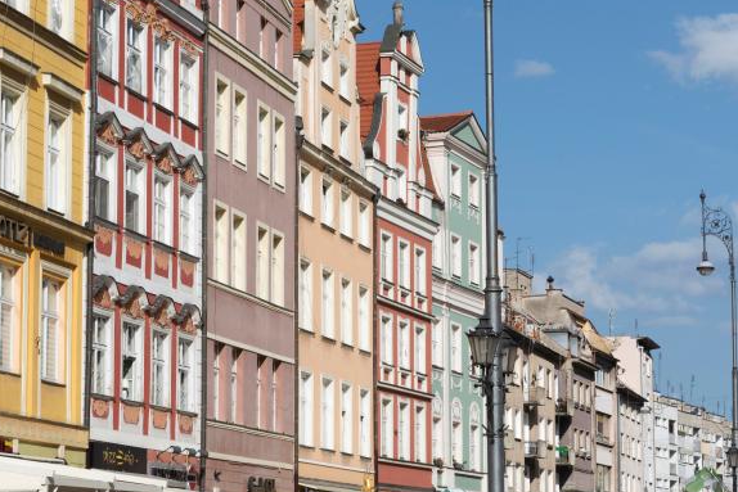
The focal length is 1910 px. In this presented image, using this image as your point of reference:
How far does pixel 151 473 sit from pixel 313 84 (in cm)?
1730

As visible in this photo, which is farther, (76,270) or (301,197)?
(301,197)

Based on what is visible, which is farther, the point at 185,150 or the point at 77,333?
the point at 185,150

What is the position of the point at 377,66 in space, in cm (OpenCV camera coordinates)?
(29, -619, 6554)

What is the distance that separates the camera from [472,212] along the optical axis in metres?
75.6

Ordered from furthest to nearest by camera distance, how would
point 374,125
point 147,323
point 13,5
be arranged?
point 374,125
point 147,323
point 13,5

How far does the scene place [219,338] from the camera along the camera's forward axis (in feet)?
158

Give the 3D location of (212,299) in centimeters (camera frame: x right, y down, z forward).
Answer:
(-393, 136, 4787)

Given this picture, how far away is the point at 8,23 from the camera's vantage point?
119 feet

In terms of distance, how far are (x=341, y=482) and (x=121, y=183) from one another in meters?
18.6

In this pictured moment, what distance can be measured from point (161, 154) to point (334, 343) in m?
15.1

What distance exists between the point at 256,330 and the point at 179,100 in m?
7.67

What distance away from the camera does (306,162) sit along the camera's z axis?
56.2 m

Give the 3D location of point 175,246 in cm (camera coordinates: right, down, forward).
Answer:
(-463, 0, 4557)

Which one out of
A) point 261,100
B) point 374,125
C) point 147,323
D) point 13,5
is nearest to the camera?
point 13,5

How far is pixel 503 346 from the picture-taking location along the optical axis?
99.8 feet

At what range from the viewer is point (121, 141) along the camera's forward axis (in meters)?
42.2

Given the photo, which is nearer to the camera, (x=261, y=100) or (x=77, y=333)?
(x=77, y=333)

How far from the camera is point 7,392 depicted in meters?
35.7

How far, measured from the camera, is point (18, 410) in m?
36.3

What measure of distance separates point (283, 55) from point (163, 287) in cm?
1132

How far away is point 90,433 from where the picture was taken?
39.9 meters

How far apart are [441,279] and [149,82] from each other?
95.8 feet
